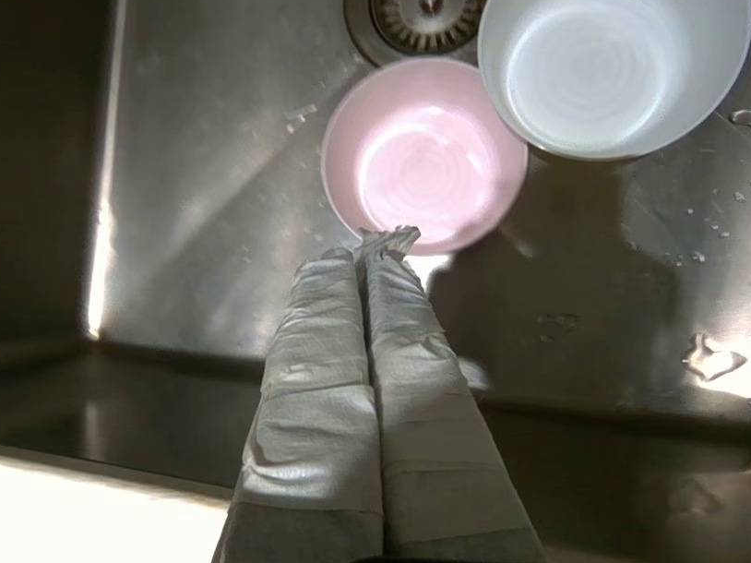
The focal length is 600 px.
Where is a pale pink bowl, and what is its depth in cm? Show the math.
Position in the image: (425, 154)
Opposite edges: (365, 77), (471, 242)
Size in the image = √((471 - 365)² + (242 - 77)²) = 196 px
Physical size ≈ 11.7 cm
Depth = focal length · physical size / size in the image = 600 · 11.7 / 196 = 35.8 cm
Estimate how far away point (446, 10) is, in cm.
37.5
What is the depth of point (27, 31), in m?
0.363
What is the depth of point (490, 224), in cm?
35.8
